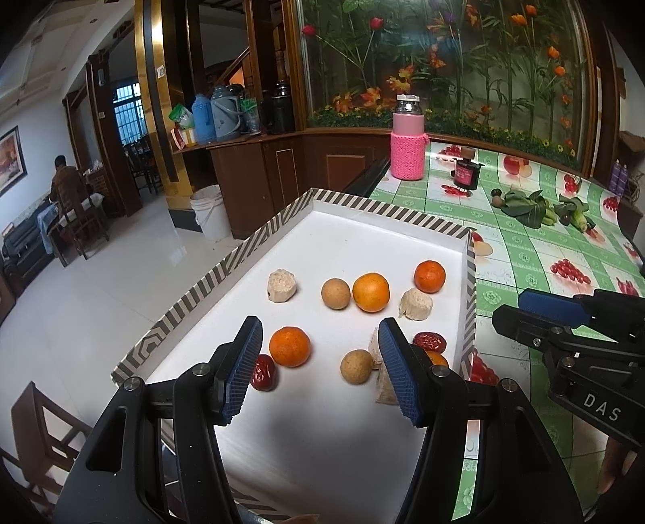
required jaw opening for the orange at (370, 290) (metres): 0.032
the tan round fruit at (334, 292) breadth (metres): 0.026
